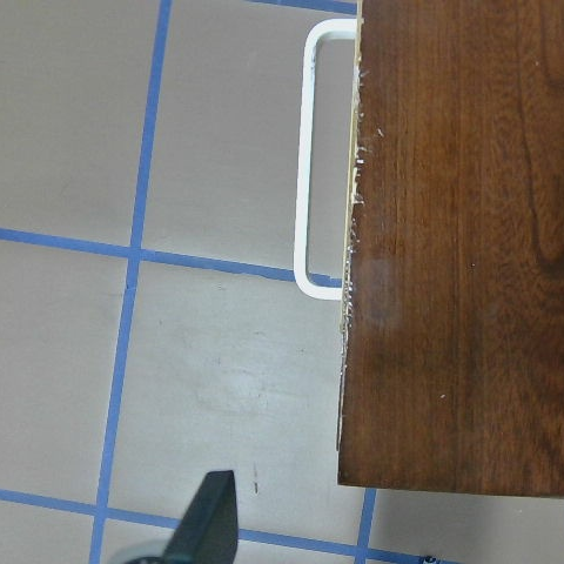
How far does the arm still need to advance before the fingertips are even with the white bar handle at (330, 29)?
187 mm
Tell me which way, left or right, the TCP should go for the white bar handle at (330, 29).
left
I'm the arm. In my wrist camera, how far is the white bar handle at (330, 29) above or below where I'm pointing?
up: 192 mm
